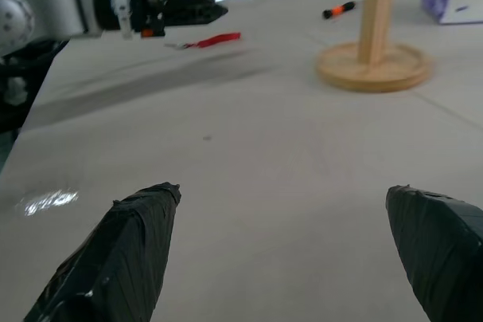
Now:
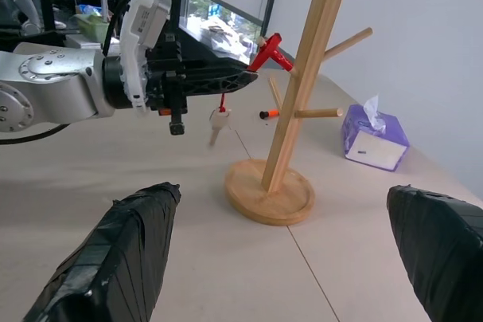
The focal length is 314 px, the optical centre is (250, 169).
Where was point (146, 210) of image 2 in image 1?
on the gripper
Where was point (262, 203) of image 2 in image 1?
[369, 74]
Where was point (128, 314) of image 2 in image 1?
on the gripper
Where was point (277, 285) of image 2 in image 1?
[426, 138]
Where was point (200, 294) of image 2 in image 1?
[340, 162]
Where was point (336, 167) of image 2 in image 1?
[434, 34]
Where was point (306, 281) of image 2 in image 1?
[460, 128]
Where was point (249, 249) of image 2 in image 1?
[374, 116]
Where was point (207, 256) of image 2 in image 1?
[329, 131]
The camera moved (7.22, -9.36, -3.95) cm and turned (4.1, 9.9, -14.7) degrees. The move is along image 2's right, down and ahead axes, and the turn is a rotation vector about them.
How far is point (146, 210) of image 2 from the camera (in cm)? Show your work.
Match in image 1: it moves with the camera, so can't triangulate
Estimated depth ≈ 7.9 cm
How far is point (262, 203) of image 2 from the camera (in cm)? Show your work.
Match in image 1: (369, 74)
Lens distortion: small
With the camera's turn undone = (369, 74) rotated by (-4.1, -9.9, 14.7) degrees = (325, 126)
Shift in y = 126 - 203 = -77 px
Pixels from centre = 126 - 169 = -43 px
Depth = (focal length · move down - pixels from centre · move ahead) / shift = (314 · (-9.36) - (-43) · (-3.95)) / (-77) = (-2939.04 - 169.85) / (-77) = -3108.89 / (-77) = 40.4 cm
